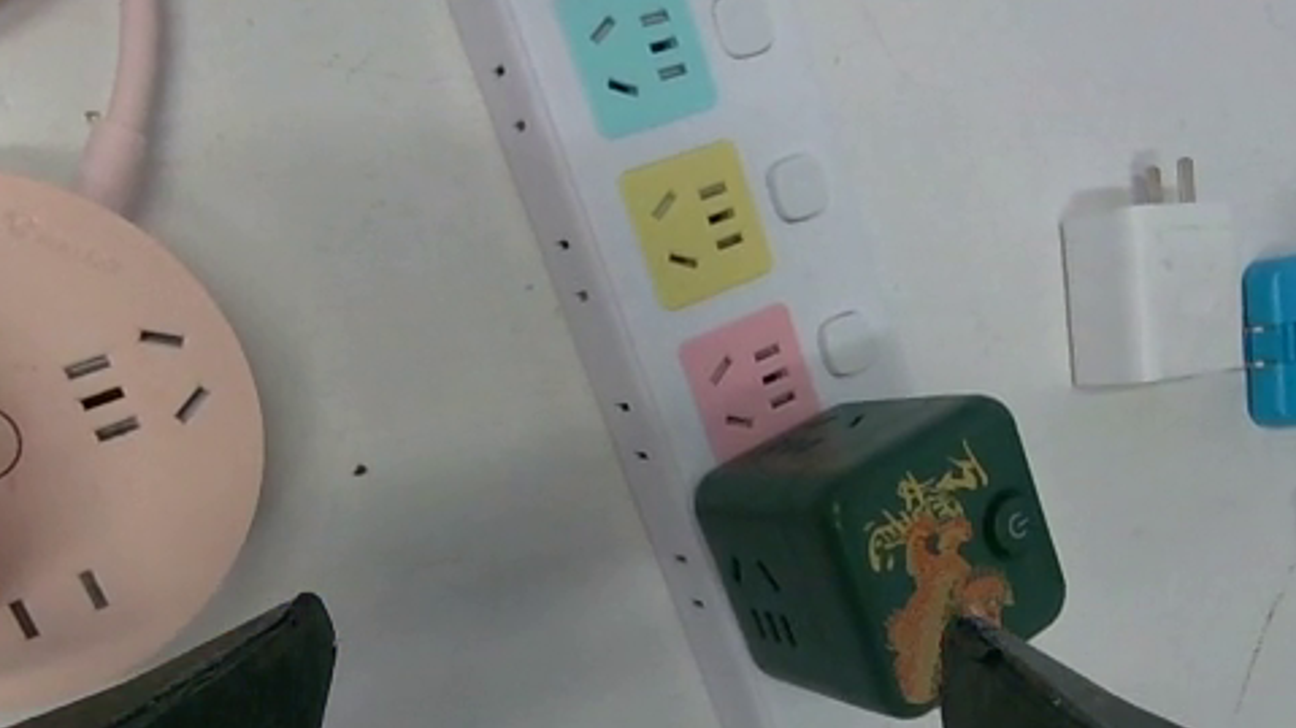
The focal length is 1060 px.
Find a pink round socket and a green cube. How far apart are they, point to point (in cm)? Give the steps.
Pink round socket: at (17, 420), depth ≈ 19.4 cm
Green cube: at (883, 550), depth ≈ 21.4 cm
Gap across the image ≈ 16.6 cm
Depth gap = 21.4 - 19.4 = 2.0 cm
Straight-line distance = √(gap across the image² + depth gap²) = √(16.6² + 2.0²) = 16.7 cm
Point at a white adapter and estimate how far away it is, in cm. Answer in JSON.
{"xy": [1145, 288], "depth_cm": 33.2}
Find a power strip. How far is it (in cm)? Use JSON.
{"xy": [675, 139], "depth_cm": 25.2}
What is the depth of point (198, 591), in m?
0.210
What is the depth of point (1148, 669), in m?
0.384
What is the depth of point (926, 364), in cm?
32.9
